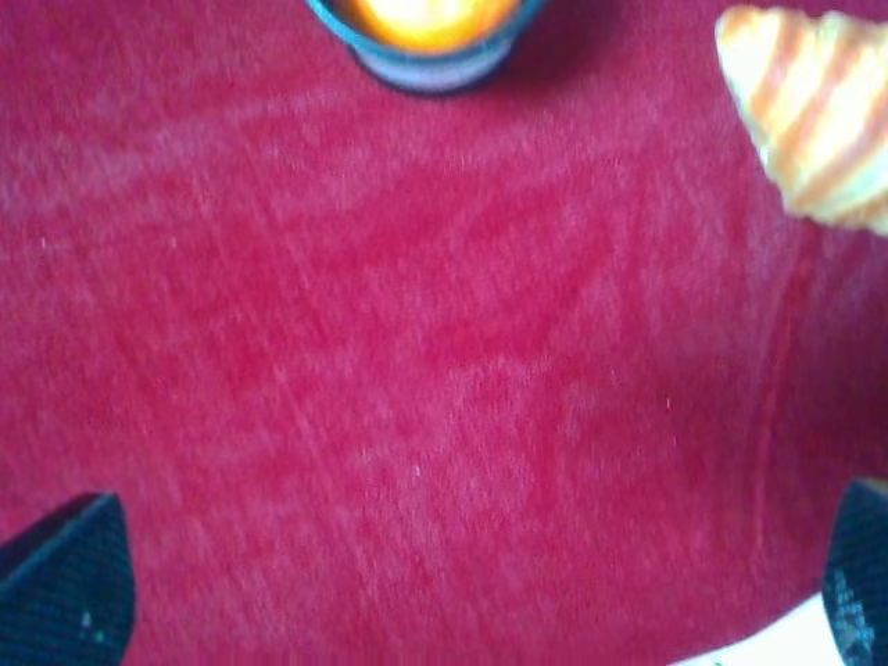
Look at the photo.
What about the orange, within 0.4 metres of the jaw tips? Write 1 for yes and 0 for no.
1
